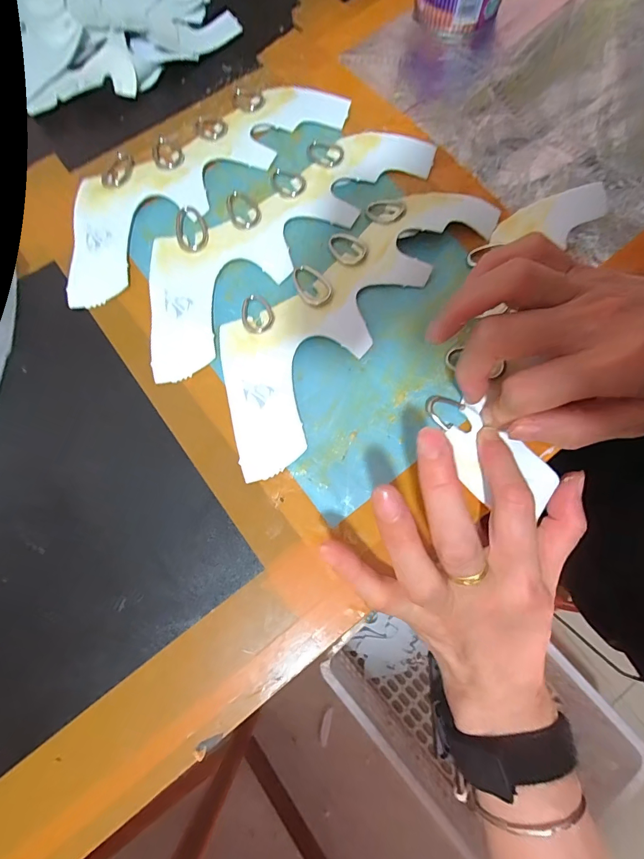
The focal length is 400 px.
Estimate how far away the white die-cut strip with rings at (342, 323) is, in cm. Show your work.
Edges: (484, 200), (244, 480)
Real size ≈ 22.9 cm
Apparent size = sqrt((484 - 244)^2 + (480 - 200)^2) = 369 px
Distance = focal length * real size / apparent size = 400 * 22.9 / 369 = 24.8 cm
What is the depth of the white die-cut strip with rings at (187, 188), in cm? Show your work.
Edges: (70, 307), (348, 99)
Real size ≈ 24.2 cm
Apparent size = sqrt((348 - 70)^2 + (307 - 99)^2) = 347 px
Distance = focal length * real size / apparent size = 400 * 24.2 / 347 = 27.9 cm
